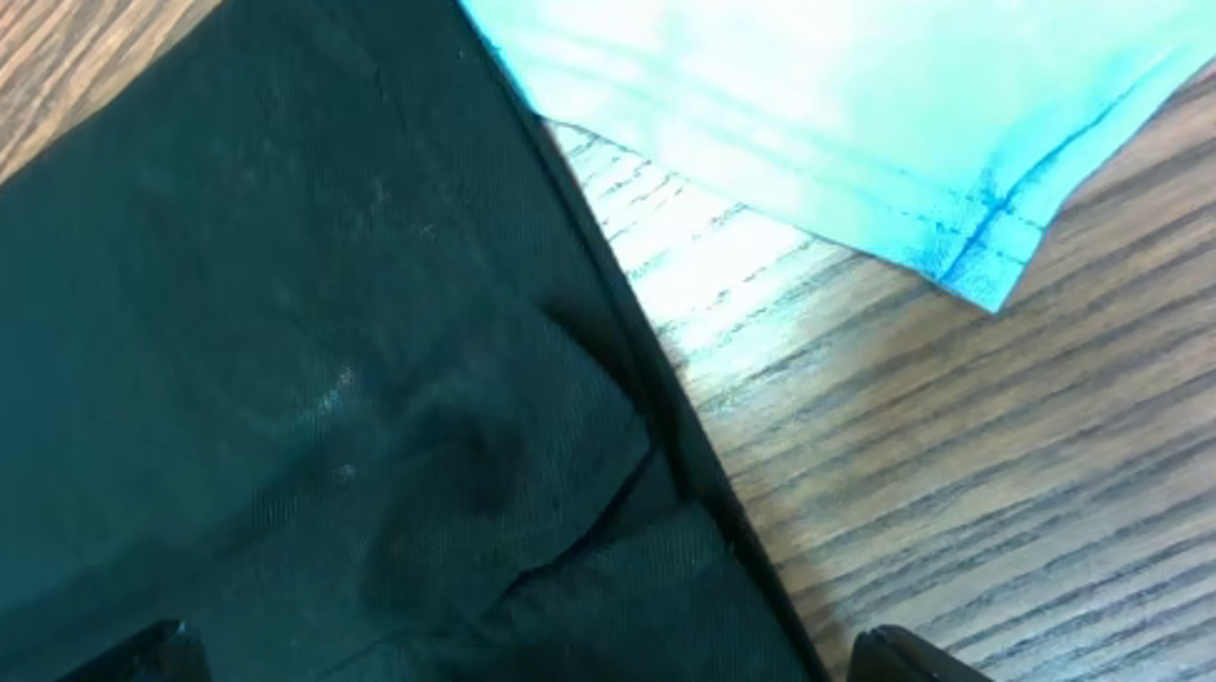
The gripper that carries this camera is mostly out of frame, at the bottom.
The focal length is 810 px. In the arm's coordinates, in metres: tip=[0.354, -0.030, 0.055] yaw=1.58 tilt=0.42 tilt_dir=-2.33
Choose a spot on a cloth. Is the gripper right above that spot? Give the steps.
Cloth: pixel (890, 78)
Going straight down, the gripper lands at: (629, 511)
Error right in the picture ≈ 0.042 m
Error up in the picture ≈ 0.077 m
Picture right, in the arm's axes = (cos(yaw), sin(yaw)) = (cos(1.58), sin(1.58)) = (-0.009, 1.000)
Picture up, in the arm's axes = (-sin(yaw), cos(yaw)) = (-1.000, -0.009)
Move = error right × picture right + error up × picture up = 0.042 × (-0.009, 1.000) + 0.077 × (-1.000, -0.009) = (-0.077, 0.041) m
New position = tip + move = (0.354, -0.030) + (-0.077, 0.041) = (0.277, 0.011) m
Distance to move = √((-0.077)² + 0.041²) = 0.087 m
Lined up (within 0.02 m)? 0.087 ≥ 0.02, so no
